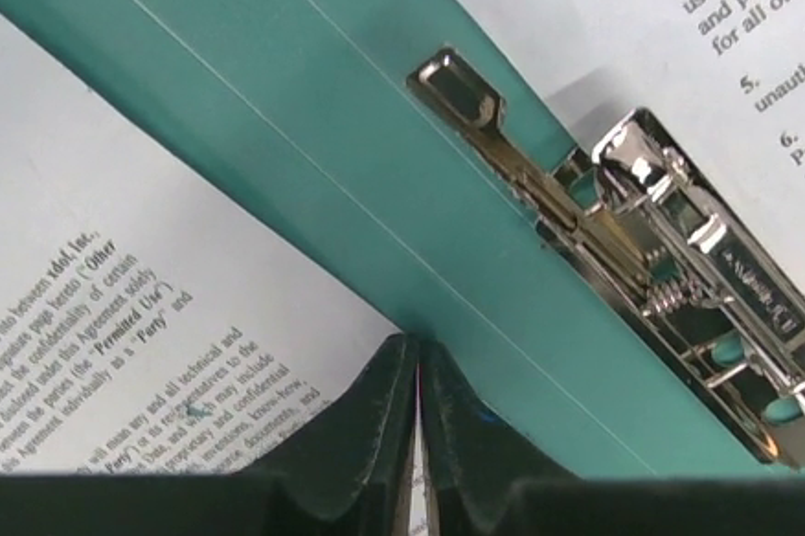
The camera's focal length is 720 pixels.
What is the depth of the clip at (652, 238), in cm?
12.2
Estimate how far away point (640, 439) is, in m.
0.157
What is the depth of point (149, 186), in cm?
13.3
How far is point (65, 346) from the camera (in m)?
0.152
